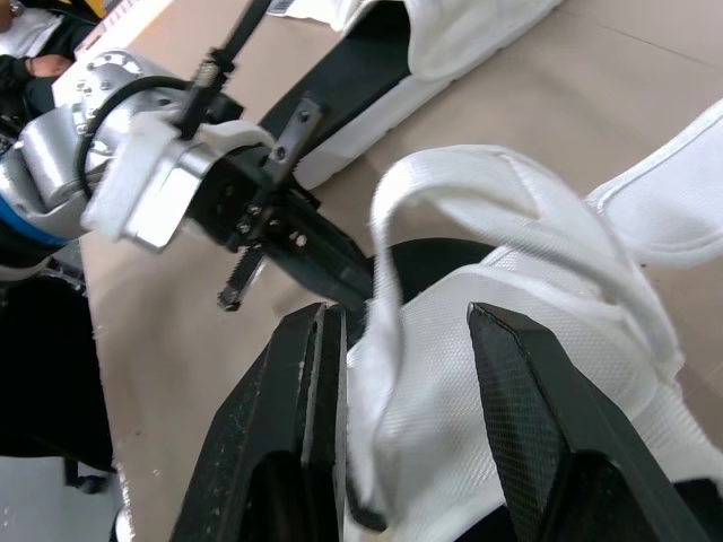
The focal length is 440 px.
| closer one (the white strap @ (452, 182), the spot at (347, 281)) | the white strap @ (452, 182) |
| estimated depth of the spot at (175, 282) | 0.317 m |
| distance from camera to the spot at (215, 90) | 0.159 m |
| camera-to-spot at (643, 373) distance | 0.103 m |
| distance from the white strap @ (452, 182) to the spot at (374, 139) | 0.200 m |
